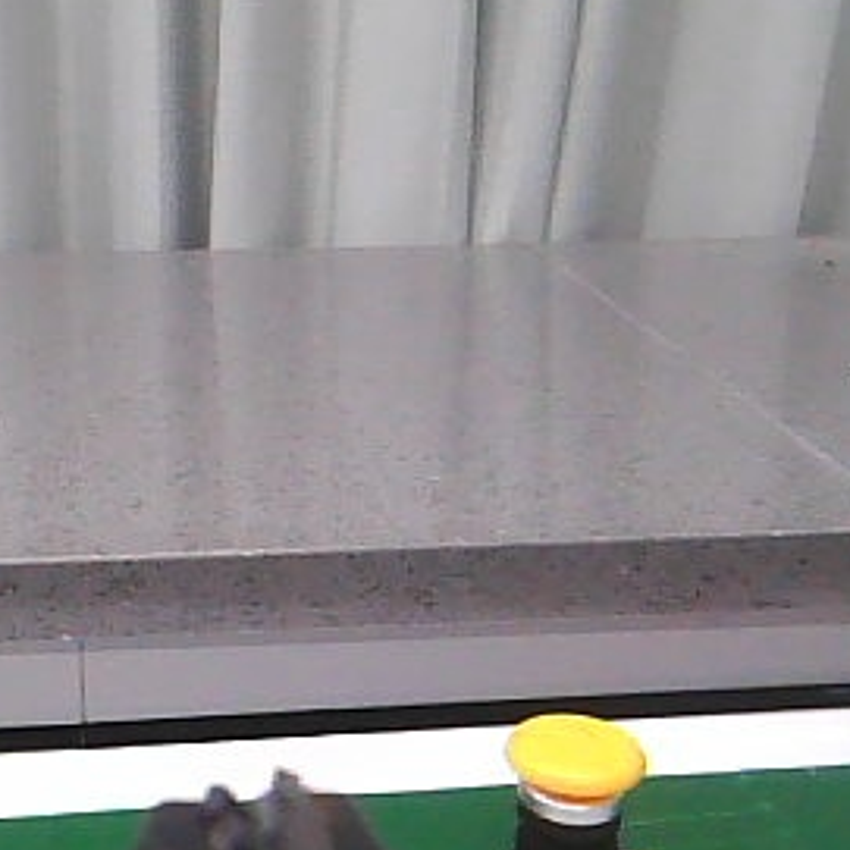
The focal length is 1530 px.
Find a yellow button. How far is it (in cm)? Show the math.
Location: (584, 760)
Endpoints: (509, 759), (644, 759)
Size in pixels = 644 - 509 = 135 px
Actual size ≈ 3.8 cm
Distance = focal length * actual size / size in pixels = 1530 * 3.8 / 135 = 43.1 cm
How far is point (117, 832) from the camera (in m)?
0.516
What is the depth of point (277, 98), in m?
1.234
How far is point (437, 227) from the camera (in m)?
1.266
